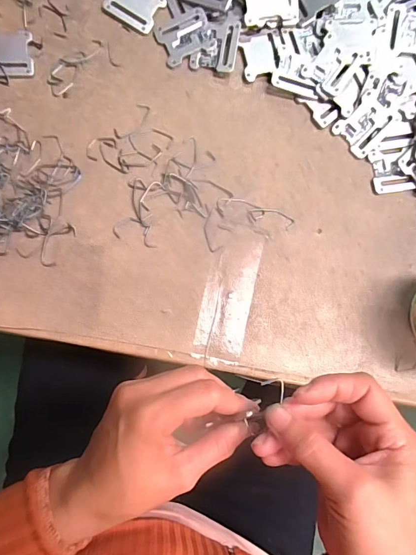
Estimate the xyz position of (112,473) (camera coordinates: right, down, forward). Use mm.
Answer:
(-54, 110, 204)

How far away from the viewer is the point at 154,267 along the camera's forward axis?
35.7 centimetres

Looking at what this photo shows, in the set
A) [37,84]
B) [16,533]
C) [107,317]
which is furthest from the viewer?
[37,84]

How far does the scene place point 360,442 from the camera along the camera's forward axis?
0.221m

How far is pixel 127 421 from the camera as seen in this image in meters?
0.208

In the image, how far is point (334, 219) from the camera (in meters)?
0.397

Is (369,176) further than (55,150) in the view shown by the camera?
Yes

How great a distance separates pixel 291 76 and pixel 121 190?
0.201m

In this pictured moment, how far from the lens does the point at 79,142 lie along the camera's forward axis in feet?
1.221

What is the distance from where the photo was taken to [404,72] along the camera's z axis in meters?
0.416

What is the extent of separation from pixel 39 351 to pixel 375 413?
37.0cm

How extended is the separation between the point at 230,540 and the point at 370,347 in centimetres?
23.0

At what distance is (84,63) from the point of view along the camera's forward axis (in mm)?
389

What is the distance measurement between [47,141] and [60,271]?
124mm

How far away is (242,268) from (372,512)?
0.228 meters

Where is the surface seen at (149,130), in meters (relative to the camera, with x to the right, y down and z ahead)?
(-0.057, -0.139, 0.384)

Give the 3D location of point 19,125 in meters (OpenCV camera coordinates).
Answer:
(-0.177, -0.140, 0.365)

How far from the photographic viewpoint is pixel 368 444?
0.215 m

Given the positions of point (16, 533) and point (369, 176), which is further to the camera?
point (369, 176)

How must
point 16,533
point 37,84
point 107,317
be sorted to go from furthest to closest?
point 37,84 → point 107,317 → point 16,533

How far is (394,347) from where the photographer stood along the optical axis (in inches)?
14.96

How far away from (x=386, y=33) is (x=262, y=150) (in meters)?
0.167

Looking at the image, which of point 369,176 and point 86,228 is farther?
point 369,176
